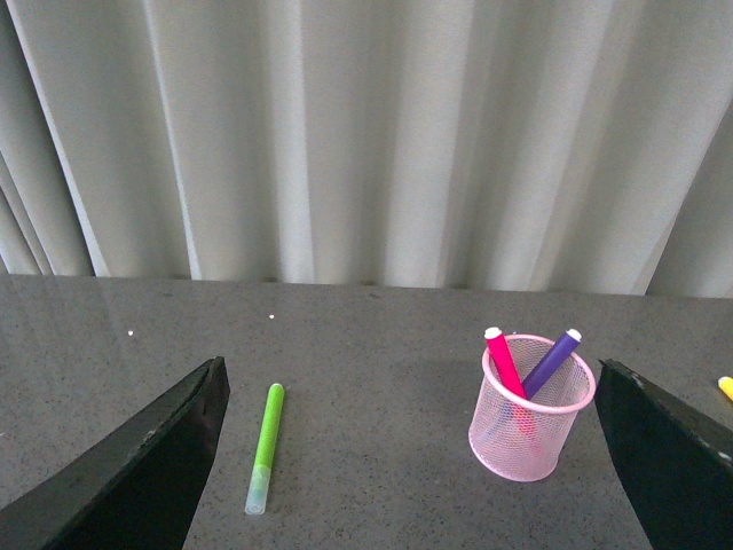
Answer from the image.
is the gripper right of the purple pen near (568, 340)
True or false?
False.

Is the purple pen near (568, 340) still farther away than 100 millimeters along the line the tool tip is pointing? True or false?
True.

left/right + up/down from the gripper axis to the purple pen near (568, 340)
Right 146 millimeters and down 143 millimeters.

